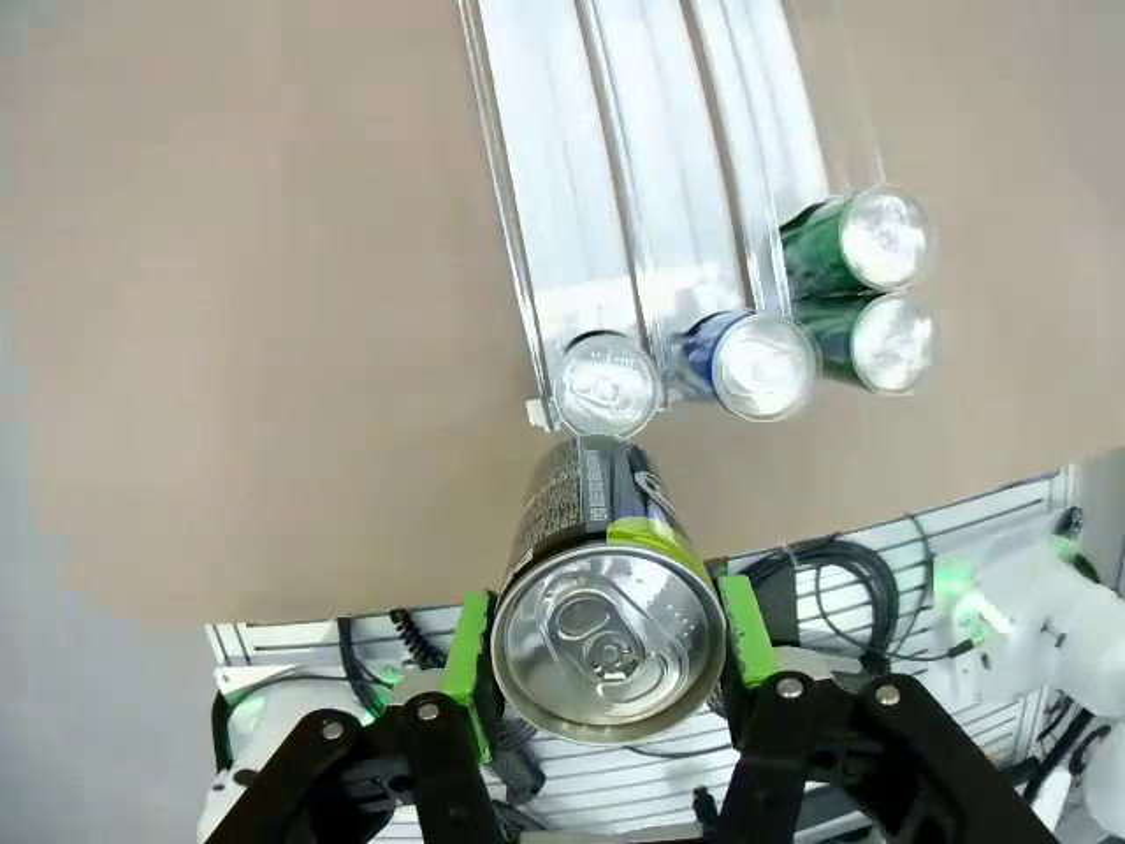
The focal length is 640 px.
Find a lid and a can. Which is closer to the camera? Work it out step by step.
Lid: pixel (607, 385), depth ≈ 30.7 cm
Can: pixel (865, 241), depth ≈ 27.4 cm
Depths: 27.4 < 30.7
Closer: can
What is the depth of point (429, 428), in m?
0.439
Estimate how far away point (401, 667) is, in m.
0.622
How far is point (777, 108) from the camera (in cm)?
38.5
